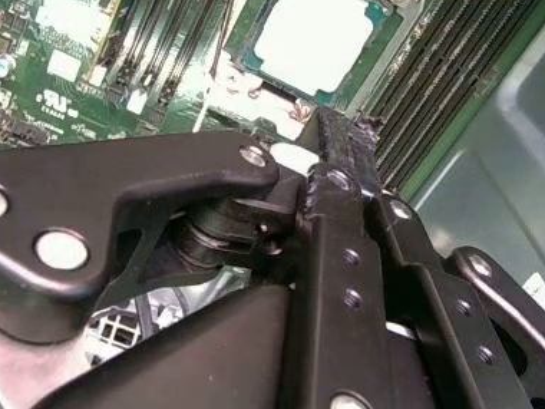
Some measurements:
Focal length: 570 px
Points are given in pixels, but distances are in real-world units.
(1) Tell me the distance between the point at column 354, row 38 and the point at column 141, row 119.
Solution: roughly 0.111 m
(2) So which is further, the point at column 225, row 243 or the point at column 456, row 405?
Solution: the point at column 225, row 243
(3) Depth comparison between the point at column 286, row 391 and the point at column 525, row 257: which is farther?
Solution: the point at column 525, row 257
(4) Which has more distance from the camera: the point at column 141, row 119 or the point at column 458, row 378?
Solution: the point at column 141, row 119
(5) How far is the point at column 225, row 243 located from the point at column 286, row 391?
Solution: roughly 0.045 m
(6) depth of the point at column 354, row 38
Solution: roughly 0.248 m
